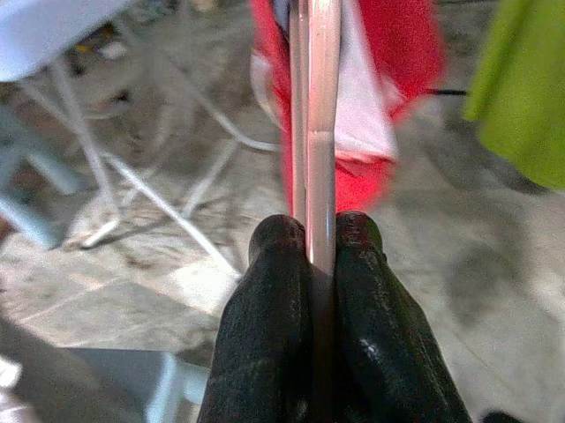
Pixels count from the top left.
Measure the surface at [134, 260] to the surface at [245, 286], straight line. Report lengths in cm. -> 105.9 centimeters
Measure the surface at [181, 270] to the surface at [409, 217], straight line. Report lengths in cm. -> 62.0 centimeters
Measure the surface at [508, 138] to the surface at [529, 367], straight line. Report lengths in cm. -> 52.2 centimeters
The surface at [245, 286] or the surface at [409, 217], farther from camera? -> The surface at [409, 217]
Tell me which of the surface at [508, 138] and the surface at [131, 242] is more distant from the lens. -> The surface at [131, 242]
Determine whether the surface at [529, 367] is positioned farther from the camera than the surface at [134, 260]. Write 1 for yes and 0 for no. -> 0
